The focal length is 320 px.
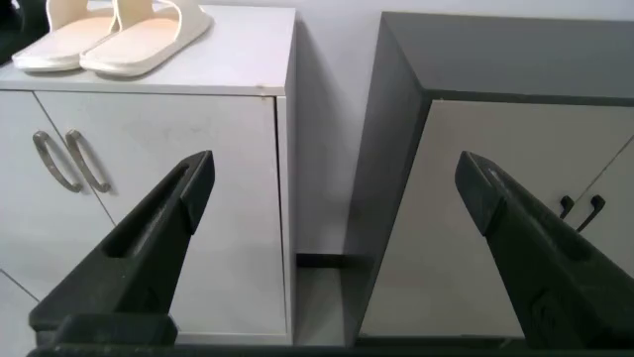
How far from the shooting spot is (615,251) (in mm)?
636

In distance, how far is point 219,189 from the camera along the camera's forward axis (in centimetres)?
53.6

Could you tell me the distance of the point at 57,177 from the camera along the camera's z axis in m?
0.50

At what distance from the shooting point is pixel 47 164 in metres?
0.48
